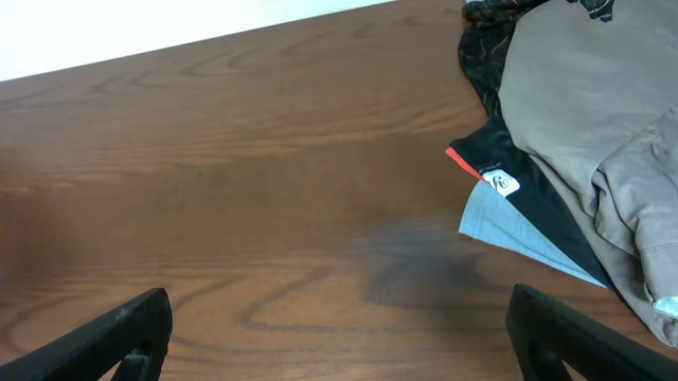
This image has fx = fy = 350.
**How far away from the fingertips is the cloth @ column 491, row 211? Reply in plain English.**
The cloth @ column 491, row 211 lies roughly 322 mm from the fingertips.

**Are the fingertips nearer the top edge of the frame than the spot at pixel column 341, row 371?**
Yes.

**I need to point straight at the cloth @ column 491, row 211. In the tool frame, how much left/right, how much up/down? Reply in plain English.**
The in-plane displacement from the gripper axis to the cloth @ column 491, row 211 amounts to 166 mm to the right and 104 mm down.

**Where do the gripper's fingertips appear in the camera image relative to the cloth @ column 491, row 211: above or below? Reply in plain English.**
In the camera image, the gripper's fingertips are below the cloth @ column 491, row 211.

